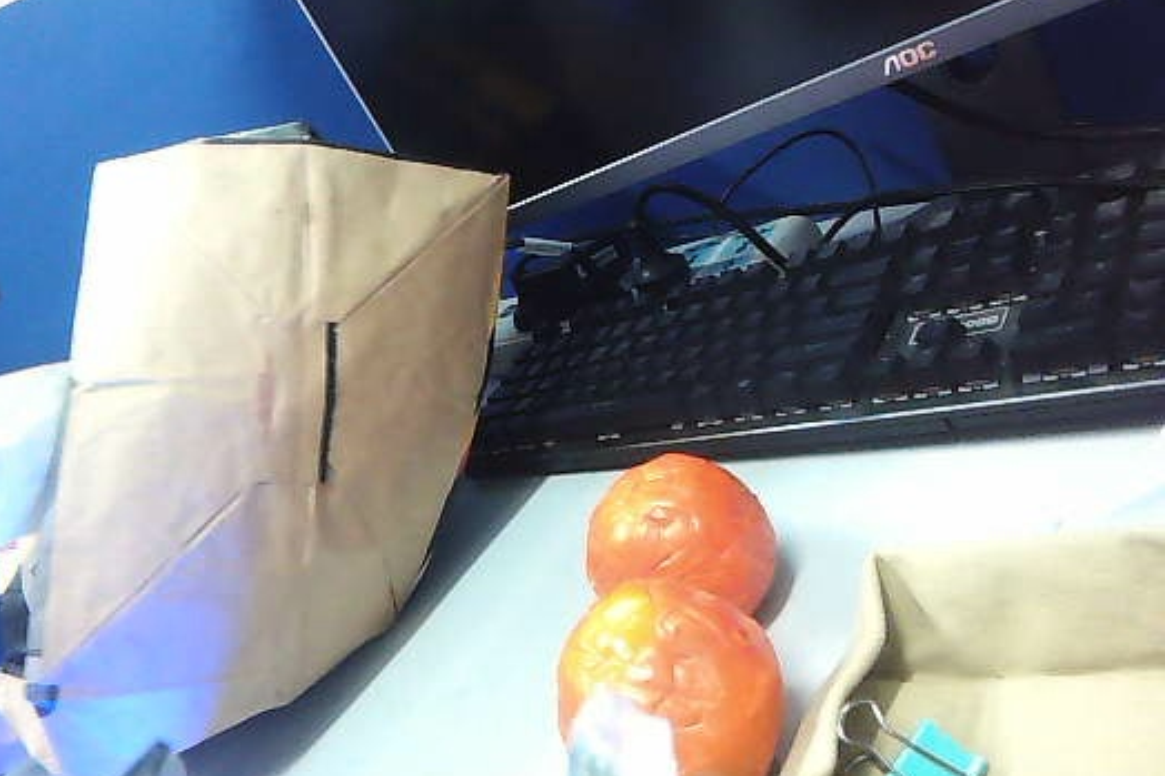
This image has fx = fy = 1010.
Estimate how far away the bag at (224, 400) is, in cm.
47.4
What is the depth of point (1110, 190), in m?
0.448
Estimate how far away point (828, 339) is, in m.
0.493
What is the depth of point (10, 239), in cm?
73.6
